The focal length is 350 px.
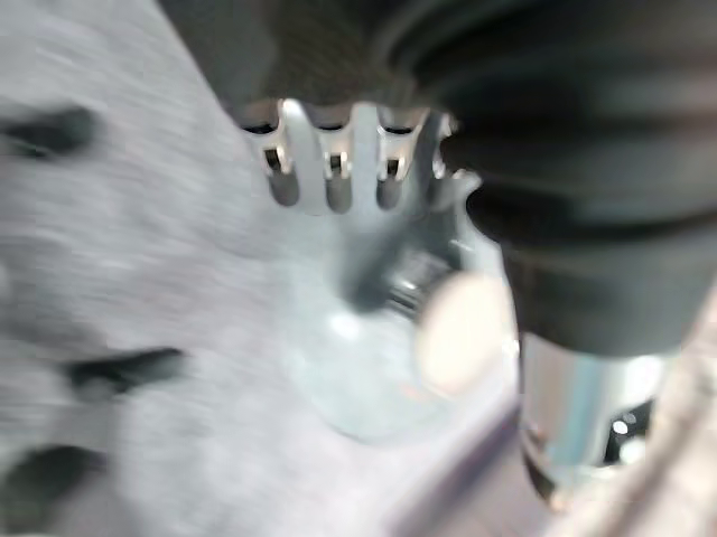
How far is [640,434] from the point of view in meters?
0.154

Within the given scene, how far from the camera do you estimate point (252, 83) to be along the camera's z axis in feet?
0.323

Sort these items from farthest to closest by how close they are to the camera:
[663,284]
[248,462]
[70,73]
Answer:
1. [248,462]
2. [70,73]
3. [663,284]

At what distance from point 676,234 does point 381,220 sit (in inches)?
13.58

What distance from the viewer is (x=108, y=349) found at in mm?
641

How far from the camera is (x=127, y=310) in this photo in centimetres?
63.8

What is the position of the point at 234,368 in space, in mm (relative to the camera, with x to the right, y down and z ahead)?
(-291, 169, 773)

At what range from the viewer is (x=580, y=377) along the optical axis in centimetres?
13.0

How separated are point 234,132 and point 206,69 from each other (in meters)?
0.621

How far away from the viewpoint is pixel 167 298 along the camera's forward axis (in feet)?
2.177

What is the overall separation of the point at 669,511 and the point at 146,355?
169.3 cm

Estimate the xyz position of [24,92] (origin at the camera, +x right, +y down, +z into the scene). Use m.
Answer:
(-0.485, -0.285, 0.488)

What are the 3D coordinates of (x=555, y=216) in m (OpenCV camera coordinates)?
(0.049, -0.020, 0.090)

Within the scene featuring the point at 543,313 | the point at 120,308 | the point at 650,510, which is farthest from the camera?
the point at 650,510

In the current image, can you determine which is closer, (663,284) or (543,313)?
(663,284)

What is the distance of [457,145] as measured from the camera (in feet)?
0.316

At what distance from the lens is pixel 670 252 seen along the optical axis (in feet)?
0.270

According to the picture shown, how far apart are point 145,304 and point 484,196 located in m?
0.704

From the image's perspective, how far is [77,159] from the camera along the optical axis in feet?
1.777

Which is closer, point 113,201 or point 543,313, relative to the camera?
point 543,313

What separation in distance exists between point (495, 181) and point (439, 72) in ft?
0.103

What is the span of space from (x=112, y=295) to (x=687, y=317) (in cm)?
74.9

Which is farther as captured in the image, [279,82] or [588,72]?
[279,82]
